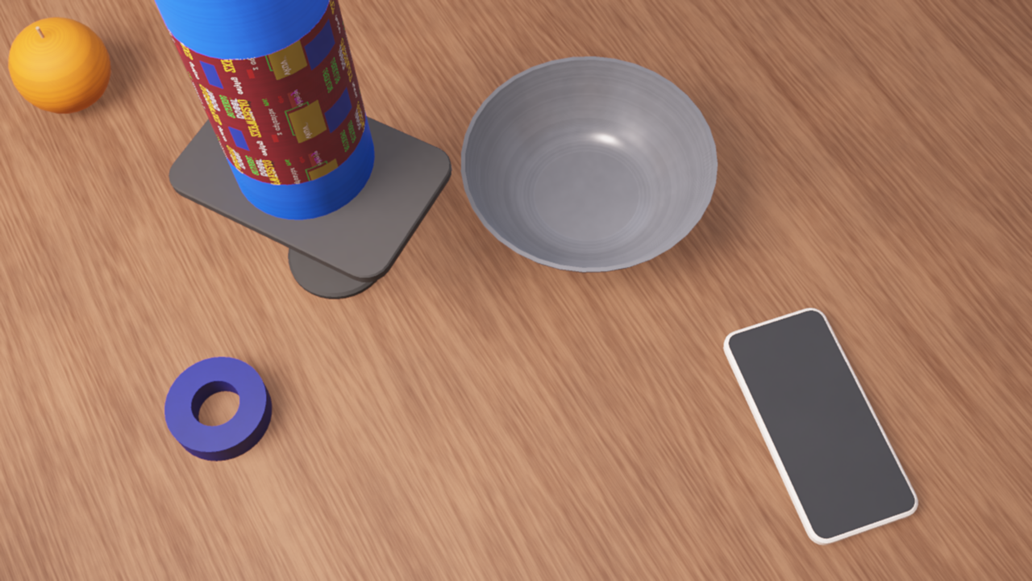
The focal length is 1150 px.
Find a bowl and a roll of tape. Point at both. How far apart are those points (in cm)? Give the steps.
Bowl: at (588, 164), depth ≈ 84.5 cm
Roll of tape: at (210, 384), depth ≈ 76.2 cm
Gap across the image ≈ 30.0 cm
Depth gap = 84.5 - 76.2 = 8.3 cm
Straight-line distance = √(gap across the image² + depth gap²) = √(30.0² + 8.3²) = 31.1 cm
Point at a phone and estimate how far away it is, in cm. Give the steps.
Pixel: (819, 427)
Edge pixels: (772, 319), (868, 530)
Span in the image = √((868 - 772)² + (530 - 319)²) = 232 px
Real span ≈ 15.1 cm
Depth = focal length × real span / span in the image = 1150 × 15.1 / 232 = 74.8 cm
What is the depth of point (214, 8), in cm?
53.2
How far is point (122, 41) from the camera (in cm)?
91.6
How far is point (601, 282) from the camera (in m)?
0.805
